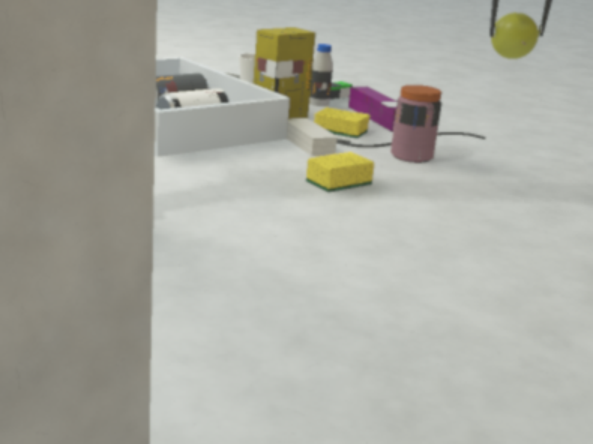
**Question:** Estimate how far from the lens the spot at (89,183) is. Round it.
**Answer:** The spot at (89,183) sits about 0.3 m away.

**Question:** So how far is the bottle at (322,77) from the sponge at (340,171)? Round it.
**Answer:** That's roughly 0.5 m.

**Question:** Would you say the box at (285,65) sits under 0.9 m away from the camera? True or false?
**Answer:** False

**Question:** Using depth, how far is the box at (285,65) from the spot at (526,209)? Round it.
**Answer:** Around 0.5 m, point to point.

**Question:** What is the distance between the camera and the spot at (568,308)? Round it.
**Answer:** That's 0.9 m.

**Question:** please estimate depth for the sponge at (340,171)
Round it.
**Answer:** Looks like 1.2 m.

